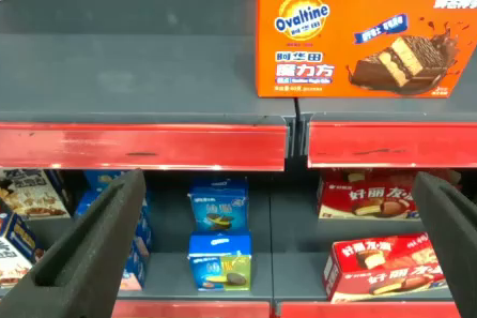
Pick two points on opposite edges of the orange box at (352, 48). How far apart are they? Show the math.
Actual size: about 17.4 cm
Opposite edges: (257, 48), (474, 48)
Apparent size = 474 - 257 = 217 px
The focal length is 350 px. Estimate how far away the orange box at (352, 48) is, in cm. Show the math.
Depth = focal length * actual size / apparent size = 350 * 17.4 / 217 = 28.1 cm
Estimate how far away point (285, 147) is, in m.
0.325
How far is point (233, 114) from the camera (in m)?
0.315
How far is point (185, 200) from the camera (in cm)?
68.9
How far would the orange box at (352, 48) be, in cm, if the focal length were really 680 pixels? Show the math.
Depth = focal length * actual size / apparent size = 680 * 17.4 / 217 = 54.5 cm
